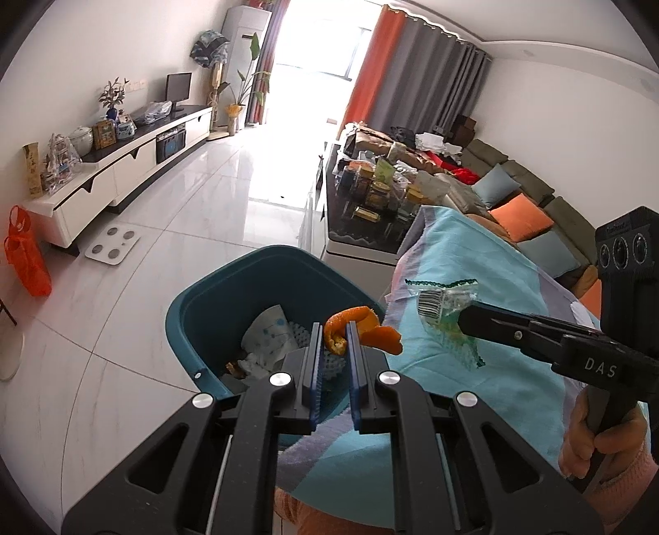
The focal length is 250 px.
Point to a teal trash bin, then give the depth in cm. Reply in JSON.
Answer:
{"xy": [214, 305], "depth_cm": 25.3}

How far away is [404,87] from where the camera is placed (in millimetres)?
2681

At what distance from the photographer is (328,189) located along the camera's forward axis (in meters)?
1.134

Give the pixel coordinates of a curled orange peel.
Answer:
(363, 329)

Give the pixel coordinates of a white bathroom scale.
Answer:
[113, 247]

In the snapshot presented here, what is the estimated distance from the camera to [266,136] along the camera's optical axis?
2.761 meters

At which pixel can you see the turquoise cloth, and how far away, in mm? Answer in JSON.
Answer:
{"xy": [475, 375], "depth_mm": 175}

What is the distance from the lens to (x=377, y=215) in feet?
3.198

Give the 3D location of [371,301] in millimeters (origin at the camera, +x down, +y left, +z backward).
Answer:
(42, -44, -274)

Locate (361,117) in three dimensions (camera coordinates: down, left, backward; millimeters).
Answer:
(-1980, -404, -2990)

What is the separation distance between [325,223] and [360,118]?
2.806 metres

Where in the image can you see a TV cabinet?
(124, 165)

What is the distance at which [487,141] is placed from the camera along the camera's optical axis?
2.445m

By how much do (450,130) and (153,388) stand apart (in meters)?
3.950

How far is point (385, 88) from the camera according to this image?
106.56 inches

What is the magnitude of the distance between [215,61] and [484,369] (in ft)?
10.146

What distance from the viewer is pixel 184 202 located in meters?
1.392

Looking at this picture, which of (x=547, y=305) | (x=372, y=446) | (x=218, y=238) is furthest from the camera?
(x=218, y=238)

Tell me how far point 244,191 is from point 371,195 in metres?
1.056

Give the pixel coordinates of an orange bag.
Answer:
(27, 255)

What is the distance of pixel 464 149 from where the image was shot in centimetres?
250.3

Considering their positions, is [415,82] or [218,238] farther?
[415,82]

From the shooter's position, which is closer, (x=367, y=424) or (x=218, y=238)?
(x=367, y=424)
